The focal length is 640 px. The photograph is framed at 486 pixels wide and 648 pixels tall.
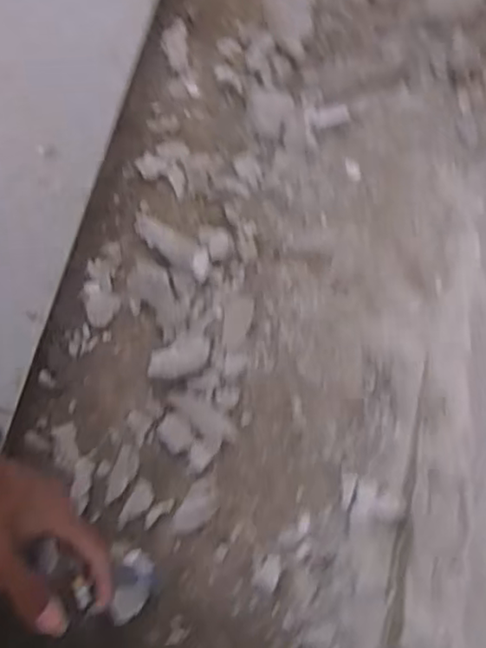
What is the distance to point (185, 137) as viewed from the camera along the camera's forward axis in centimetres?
67.2

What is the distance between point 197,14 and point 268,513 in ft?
1.746

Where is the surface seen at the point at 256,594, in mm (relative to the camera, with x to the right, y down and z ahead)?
(7, 224, 579)

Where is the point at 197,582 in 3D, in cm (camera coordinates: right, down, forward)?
(-4.4, 21.6, 57.7)

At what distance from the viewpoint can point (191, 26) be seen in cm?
68.6

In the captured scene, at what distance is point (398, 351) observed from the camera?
62.4cm

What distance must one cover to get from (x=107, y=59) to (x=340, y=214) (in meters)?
0.292

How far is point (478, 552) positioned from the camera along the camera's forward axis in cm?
50.7

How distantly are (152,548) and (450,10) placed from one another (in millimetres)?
634

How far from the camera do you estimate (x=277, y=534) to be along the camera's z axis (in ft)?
1.928

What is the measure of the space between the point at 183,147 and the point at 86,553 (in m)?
0.409

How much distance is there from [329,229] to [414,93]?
0.191m

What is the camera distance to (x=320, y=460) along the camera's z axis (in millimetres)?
609

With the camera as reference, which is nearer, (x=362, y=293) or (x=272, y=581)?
(x=272, y=581)

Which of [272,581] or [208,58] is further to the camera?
[208,58]

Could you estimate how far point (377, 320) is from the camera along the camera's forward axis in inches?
25.21

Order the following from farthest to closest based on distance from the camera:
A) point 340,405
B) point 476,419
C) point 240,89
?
point 240,89, point 340,405, point 476,419

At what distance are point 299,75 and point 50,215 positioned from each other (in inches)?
12.33

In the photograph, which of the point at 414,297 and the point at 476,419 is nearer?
the point at 476,419

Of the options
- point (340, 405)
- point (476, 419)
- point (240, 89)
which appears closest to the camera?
point (476, 419)

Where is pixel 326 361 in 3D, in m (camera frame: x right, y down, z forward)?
(0.074, 0.030, 0.622)

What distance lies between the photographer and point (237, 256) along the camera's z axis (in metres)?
0.646

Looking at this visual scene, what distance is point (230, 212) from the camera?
2.151 ft
